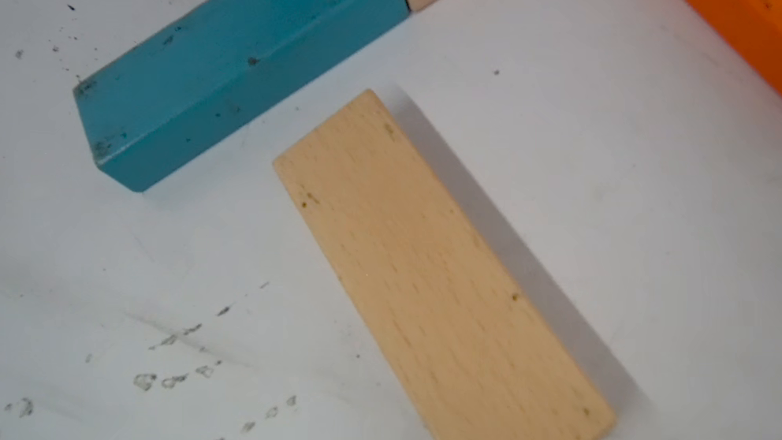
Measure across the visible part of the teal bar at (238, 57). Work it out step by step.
True size ≈ 3.1 cm
Endpoints: (203, 4), (271, 106)
Apparent size = √((271 - 203)² + (106 - 4)²) = 123 px
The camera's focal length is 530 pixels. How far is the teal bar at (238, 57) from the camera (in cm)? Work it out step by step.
Depth = focal length · true size / apparent size = 530 · 3.1 / 123 = 13.4 cm
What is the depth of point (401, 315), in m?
0.107
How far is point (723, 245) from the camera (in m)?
0.112
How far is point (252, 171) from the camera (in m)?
0.140
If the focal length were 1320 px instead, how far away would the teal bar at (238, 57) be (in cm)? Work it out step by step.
Depth = focal length · true size / apparent size = 1320 · 3.1 / 123 = 33.3 cm
